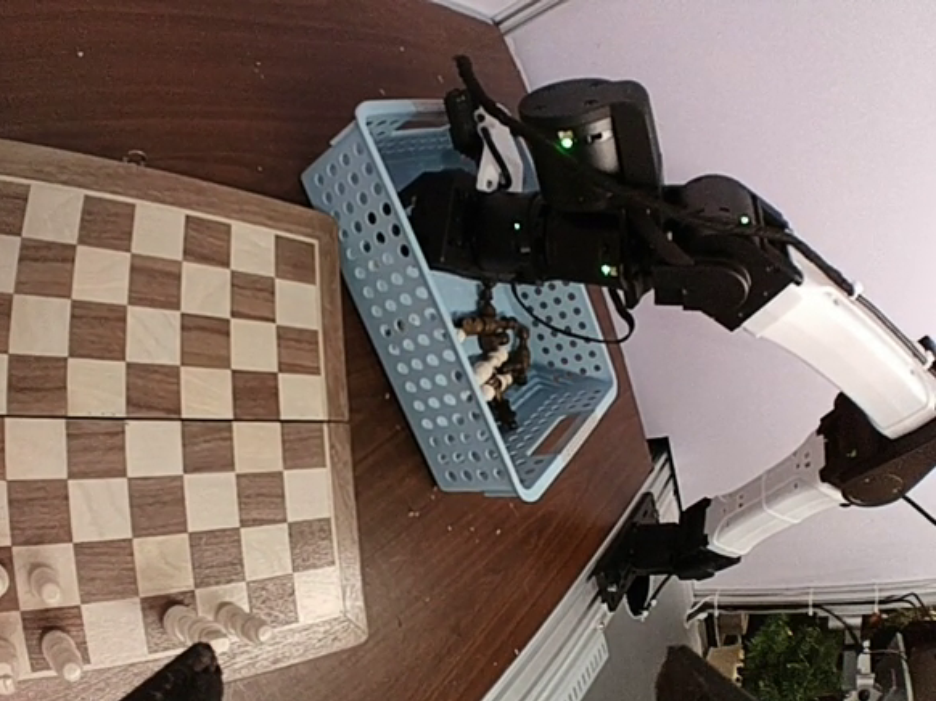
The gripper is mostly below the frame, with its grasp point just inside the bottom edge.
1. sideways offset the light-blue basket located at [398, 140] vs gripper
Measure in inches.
Just about 1.4 in to the left.
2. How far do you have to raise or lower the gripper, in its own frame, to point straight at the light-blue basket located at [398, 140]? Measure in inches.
For the arm to point straight at the light-blue basket located at [398, 140], its up/down shift in gripper coordinates is 4.4 in up.
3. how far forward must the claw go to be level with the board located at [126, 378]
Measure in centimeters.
Something like 15.9 cm.
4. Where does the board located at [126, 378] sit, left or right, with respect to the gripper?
Left!
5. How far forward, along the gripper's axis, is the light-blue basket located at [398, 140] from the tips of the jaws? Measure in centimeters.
The light-blue basket located at [398, 140] is 38.7 cm ahead.
